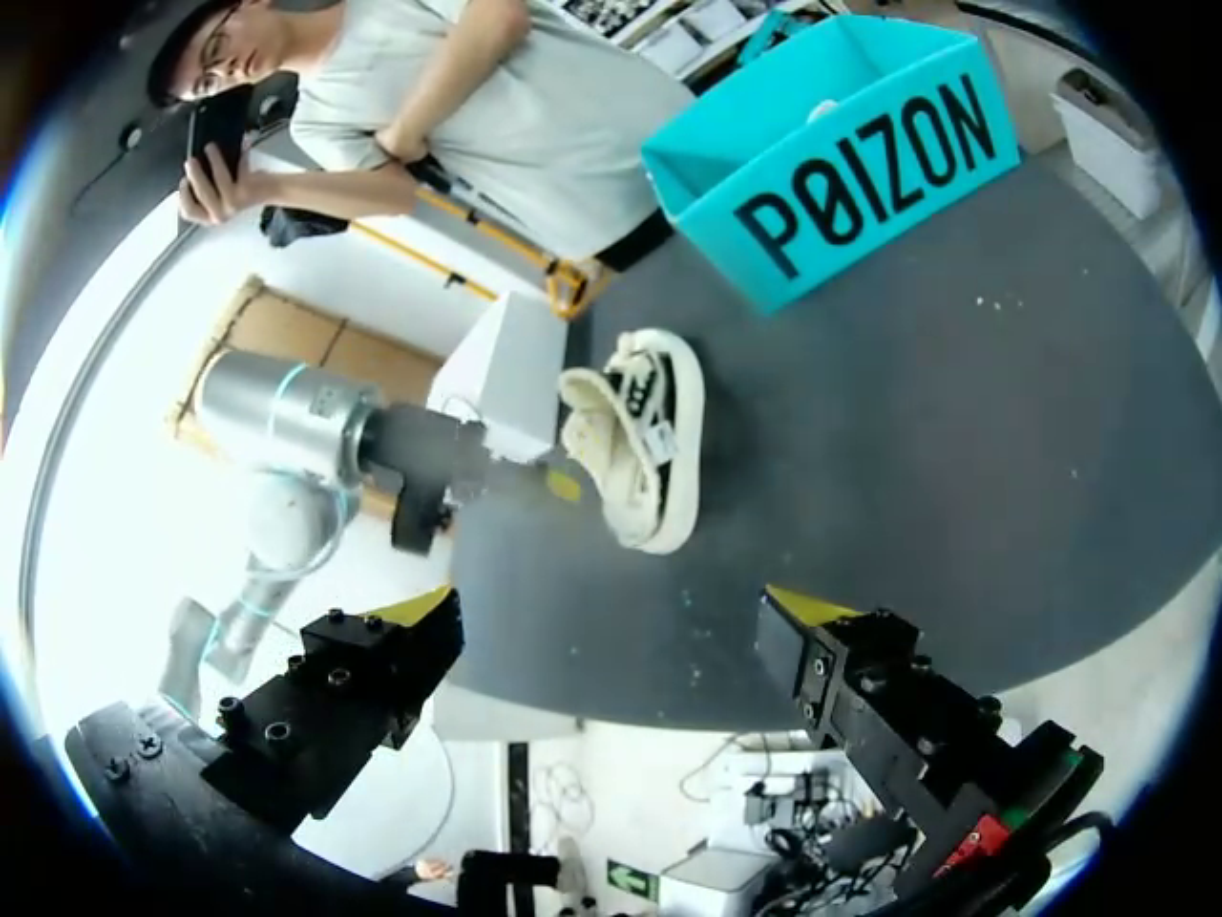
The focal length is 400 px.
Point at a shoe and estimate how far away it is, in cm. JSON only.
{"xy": [642, 442], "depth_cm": 36.6}
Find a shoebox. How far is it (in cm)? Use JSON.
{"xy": [841, 153], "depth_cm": 22.6}
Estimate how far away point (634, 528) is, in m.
0.376
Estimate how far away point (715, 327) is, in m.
0.452
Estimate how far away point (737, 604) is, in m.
0.311
